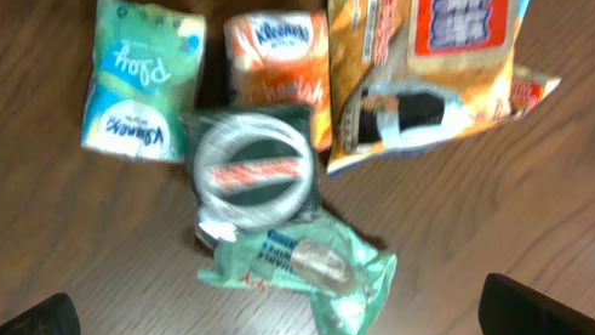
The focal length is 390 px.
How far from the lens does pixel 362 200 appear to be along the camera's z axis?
0.268m

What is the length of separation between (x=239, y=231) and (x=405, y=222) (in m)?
0.134

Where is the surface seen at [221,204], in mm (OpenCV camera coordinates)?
(-36, 17, 184)

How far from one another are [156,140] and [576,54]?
311mm

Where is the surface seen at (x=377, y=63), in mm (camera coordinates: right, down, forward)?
(43, -56, 219)

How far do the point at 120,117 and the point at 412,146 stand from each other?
0.153 meters

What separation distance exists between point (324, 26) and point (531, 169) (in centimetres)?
20.7

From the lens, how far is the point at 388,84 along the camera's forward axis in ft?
0.706

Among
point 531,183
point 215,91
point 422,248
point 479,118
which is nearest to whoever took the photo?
point 479,118

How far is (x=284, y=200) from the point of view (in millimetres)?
189

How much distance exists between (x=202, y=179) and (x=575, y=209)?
0.311 meters

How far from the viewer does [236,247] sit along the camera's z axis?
215mm

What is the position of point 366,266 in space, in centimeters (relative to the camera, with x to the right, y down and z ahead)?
(4.3, 6.3, 25.3)

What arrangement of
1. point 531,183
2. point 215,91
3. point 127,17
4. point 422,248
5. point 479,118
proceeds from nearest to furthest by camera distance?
point 127,17
point 479,118
point 215,91
point 422,248
point 531,183

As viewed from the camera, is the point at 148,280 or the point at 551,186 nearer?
the point at 148,280

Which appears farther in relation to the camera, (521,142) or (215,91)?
(521,142)

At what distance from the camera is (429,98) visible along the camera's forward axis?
20.3 centimetres

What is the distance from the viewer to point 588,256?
0.349 metres

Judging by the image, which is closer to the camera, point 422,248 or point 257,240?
point 257,240

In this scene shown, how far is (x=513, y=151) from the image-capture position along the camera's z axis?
305 mm

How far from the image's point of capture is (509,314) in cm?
8.6

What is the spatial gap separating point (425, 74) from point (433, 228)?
129 mm

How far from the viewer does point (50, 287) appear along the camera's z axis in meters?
0.209
